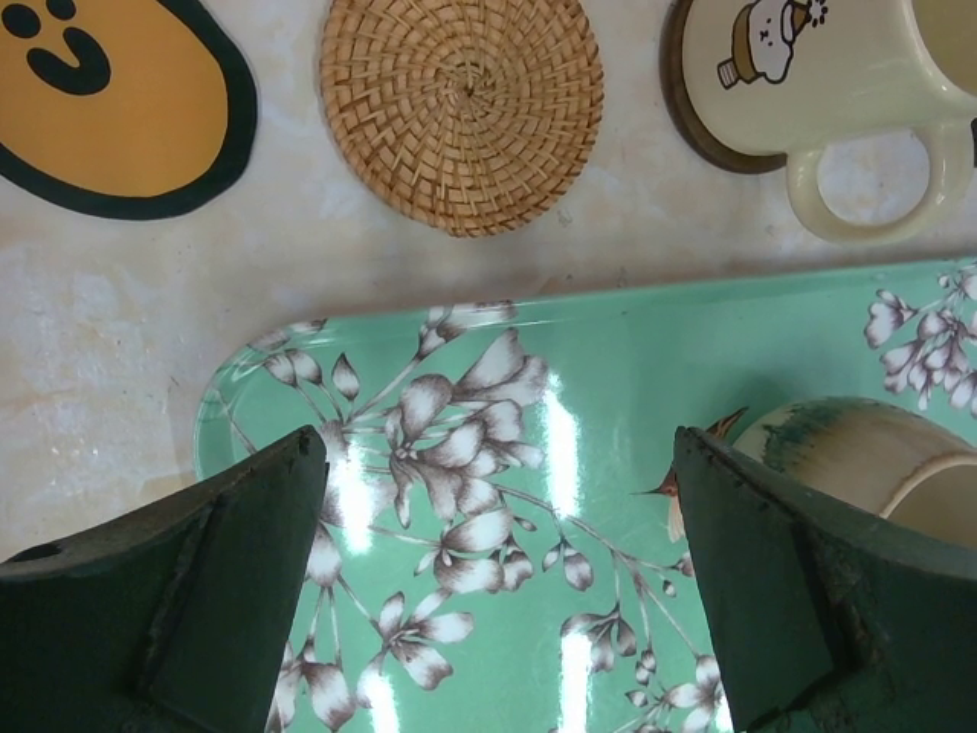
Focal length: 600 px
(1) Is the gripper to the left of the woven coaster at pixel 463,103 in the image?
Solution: no
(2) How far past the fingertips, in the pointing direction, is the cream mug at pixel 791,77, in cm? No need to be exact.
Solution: About 12 cm along the axis.
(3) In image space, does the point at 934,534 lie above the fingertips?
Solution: No.
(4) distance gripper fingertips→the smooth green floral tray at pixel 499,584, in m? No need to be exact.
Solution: 0.14 m.
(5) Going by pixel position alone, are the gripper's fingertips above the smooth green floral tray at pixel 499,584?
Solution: Yes.
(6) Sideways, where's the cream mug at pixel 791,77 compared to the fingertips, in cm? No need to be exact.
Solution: 10 cm right or so.
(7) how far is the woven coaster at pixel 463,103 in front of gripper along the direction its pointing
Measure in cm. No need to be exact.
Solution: The woven coaster at pixel 463,103 is 14 cm ahead.
